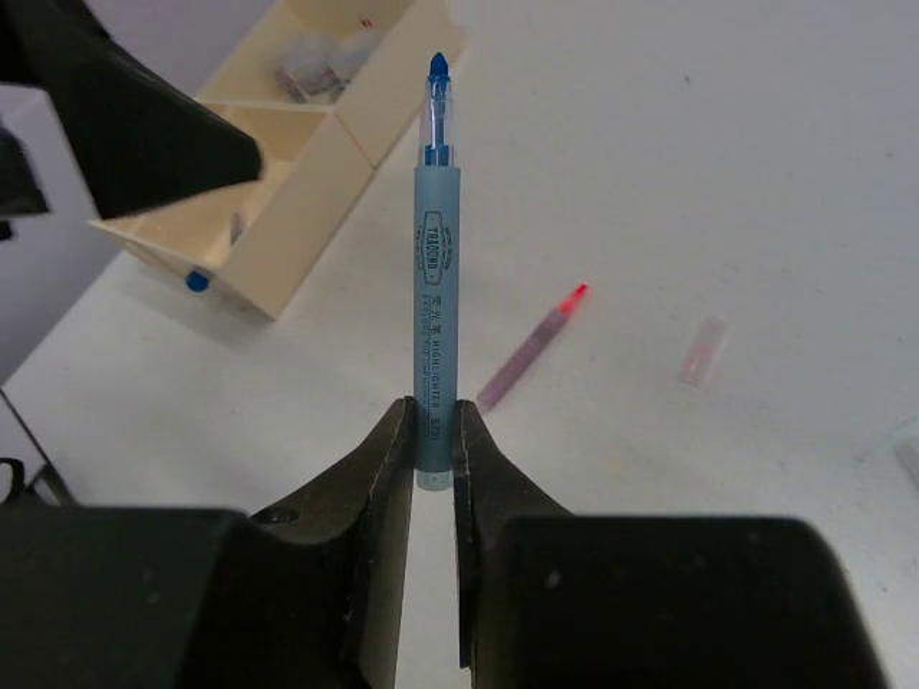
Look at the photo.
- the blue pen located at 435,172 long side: 10.5 centimetres
